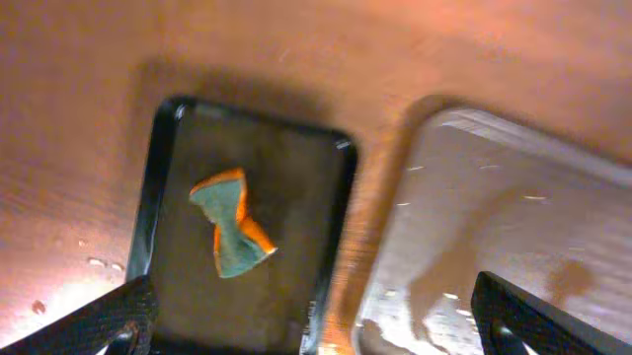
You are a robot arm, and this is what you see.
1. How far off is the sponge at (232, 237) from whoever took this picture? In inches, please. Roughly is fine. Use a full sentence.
Measured from the camera, the sponge at (232, 237) is 12in away.
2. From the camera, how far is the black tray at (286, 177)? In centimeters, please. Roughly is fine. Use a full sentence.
Relative to the camera, the black tray at (286, 177) sits at a depth of 33cm.
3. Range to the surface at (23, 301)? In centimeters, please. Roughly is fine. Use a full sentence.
From the viewpoint of this photo, the surface at (23, 301) is 31cm away.
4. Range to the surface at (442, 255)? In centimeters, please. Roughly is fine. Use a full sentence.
The camera sees the surface at (442, 255) at a depth of 36cm.
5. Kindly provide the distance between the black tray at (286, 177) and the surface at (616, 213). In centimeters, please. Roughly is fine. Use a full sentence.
Taking depth into account, the black tray at (286, 177) and the surface at (616, 213) are 40cm apart.
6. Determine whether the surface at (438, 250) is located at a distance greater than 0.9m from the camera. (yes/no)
no
